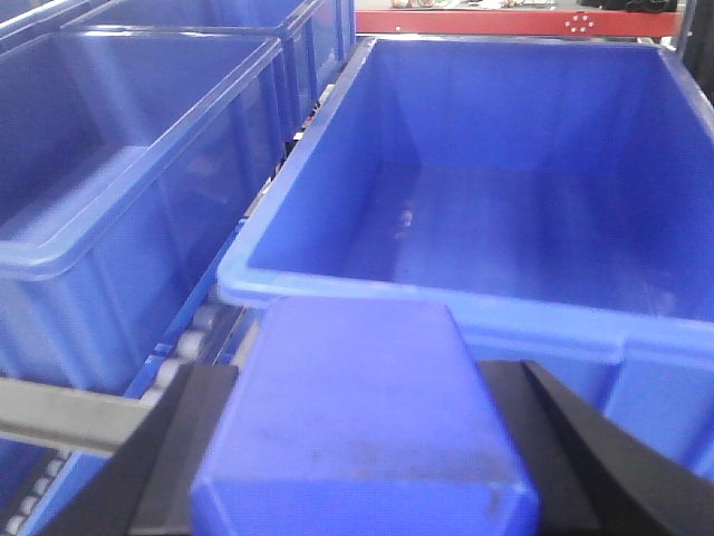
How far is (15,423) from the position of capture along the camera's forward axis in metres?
0.493

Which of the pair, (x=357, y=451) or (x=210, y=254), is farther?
(x=210, y=254)

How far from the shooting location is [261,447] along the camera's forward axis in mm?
70

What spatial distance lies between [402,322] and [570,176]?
67.9cm

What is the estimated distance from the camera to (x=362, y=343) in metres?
0.097

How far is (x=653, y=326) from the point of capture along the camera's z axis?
300mm

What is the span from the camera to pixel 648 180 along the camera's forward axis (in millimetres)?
597

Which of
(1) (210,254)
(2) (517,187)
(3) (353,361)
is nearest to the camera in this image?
(3) (353,361)

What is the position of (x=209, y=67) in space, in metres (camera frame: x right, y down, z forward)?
(-0.200, -0.246, 0.751)

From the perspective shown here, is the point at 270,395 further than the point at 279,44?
No

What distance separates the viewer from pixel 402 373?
8.8 cm

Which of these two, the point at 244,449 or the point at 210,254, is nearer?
the point at 244,449

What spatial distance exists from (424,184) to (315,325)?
0.633m

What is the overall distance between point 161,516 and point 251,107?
0.623 m

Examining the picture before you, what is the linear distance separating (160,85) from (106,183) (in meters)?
0.157

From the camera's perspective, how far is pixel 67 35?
30.58 inches

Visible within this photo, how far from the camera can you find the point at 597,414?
0.091m

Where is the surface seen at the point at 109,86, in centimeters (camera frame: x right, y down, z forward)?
(-35.8, -23.6, 80.5)

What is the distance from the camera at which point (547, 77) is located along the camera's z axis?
2.182 feet

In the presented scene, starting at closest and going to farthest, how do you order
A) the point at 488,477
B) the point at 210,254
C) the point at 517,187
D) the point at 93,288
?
1. the point at 488,477
2. the point at 93,288
3. the point at 210,254
4. the point at 517,187

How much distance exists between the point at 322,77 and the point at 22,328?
641mm

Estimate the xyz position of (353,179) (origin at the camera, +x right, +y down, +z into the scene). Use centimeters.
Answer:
(-0.5, -7.7, 60.6)
